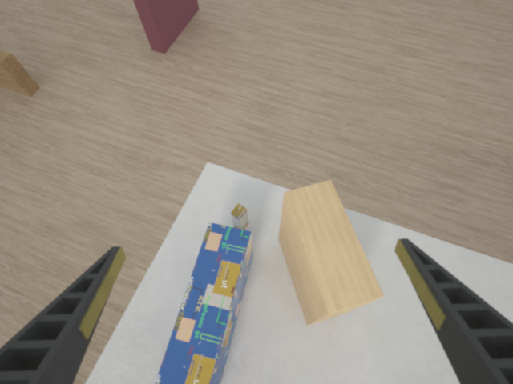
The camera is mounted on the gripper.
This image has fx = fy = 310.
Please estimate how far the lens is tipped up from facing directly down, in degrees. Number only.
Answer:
27
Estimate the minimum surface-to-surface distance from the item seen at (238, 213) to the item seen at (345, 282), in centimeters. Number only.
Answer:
6.3
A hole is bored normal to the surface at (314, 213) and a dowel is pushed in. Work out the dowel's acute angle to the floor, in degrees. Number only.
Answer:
90
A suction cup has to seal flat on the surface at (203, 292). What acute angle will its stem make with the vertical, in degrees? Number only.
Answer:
0
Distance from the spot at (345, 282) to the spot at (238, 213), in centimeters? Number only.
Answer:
22.8
